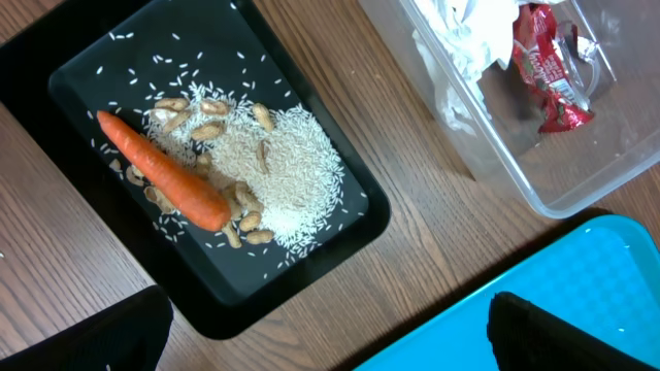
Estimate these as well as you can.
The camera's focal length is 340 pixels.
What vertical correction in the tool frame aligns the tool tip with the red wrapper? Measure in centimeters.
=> Up: 2.1 centimetres
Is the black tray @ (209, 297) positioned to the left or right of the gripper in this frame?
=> Left
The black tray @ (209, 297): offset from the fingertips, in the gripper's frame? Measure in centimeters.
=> Left: 11.1 centimetres, down: 15.2 centimetres, forward: 15.7 centimetres
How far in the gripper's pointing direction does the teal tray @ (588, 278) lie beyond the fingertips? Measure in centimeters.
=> 18.5 centimetres
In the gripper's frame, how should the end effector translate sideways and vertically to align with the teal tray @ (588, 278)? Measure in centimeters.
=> Right: 25.5 centimetres, down: 15.4 centimetres
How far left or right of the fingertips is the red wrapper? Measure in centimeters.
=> Right: 16.9 centimetres
